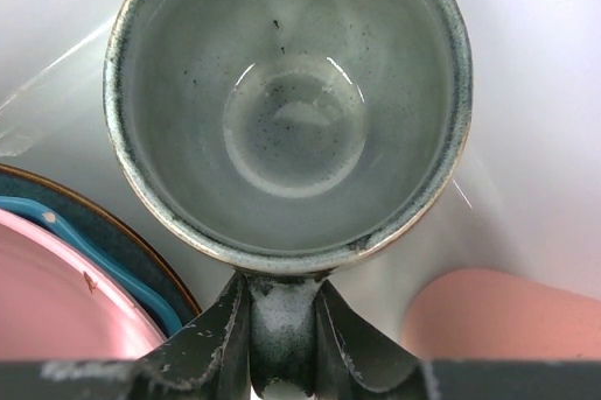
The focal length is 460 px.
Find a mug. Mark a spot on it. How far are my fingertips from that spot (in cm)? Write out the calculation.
Where the fingertips would meet: at (283, 280), depth ≈ 14.9 cm
Mug: at (288, 86), depth ≈ 13.8 cm
Ahead = object depth - fingertip depth = 13.8 - 14.9 = -1.1 cm
Right of the fingertips ≈ 0.2 cm
Down from the fingertips ≈ -6.0 cm
Distance = sqrt(ahead^2 + right^2 + down^2) = sqrt((-1.1)^2 + 0.2^2 + (-6.0)^2) = 6.1 cm
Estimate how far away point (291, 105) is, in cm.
13.8
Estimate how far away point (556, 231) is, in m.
0.194
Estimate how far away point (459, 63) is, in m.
0.101
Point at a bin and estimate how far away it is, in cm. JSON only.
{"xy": [565, 111], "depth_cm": 18.6}
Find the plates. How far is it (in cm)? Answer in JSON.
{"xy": [16, 274], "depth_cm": 15.2}
